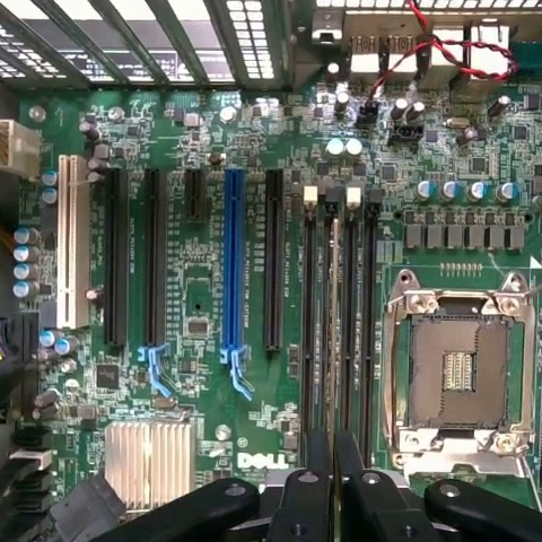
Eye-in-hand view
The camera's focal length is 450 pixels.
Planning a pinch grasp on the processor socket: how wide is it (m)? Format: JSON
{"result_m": 0.078}
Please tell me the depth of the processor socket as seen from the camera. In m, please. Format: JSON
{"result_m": 0.230}
